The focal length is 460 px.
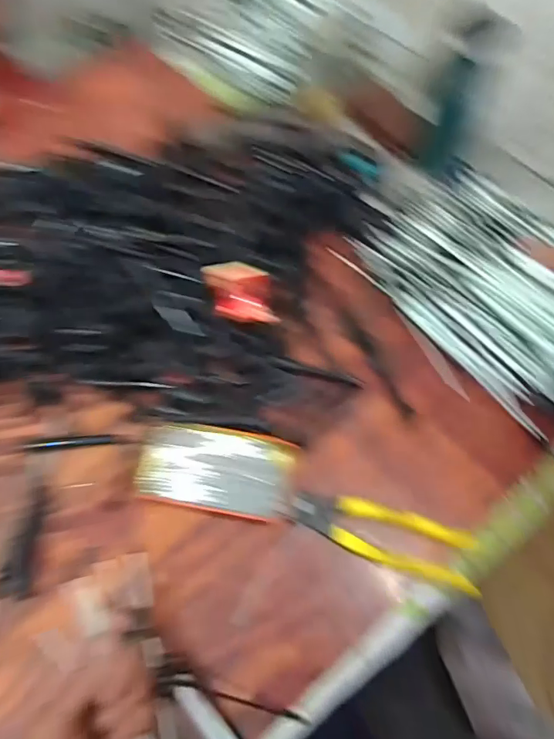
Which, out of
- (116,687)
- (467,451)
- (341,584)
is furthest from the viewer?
(467,451)

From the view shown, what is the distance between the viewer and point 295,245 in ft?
1.834

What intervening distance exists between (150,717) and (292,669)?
11.2 cm

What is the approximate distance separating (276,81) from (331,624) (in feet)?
2.537

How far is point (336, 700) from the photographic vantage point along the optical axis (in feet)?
1.244

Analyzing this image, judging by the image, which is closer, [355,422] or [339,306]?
[355,422]

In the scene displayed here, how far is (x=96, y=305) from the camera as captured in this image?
0.501m

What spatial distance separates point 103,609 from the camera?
1.162 feet

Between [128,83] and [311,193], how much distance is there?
430 mm

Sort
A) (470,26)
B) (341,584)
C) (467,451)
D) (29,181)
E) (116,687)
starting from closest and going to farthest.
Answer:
(116,687), (341,584), (467,451), (470,26), (29,181)

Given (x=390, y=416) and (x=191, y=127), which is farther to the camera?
(x=191, y=127)

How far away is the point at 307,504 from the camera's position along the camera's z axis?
1.386 feet

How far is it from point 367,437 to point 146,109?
2.017 ft

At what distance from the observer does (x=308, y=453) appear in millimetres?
446

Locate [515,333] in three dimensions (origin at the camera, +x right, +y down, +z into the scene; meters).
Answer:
(0.244, -0.037, 0.473)

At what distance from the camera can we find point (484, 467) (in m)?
0.457

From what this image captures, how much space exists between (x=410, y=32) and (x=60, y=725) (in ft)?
2.863

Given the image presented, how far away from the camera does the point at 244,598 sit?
0.394 m

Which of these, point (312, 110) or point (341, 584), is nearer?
point (341, 584)

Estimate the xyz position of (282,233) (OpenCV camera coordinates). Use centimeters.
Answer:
(0.7, -16.6, 56.3)

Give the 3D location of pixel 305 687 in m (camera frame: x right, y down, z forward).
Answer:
(0.023, 0.257, 0.372)

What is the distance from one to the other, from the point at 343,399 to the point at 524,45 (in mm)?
539

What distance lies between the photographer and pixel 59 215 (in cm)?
57.7
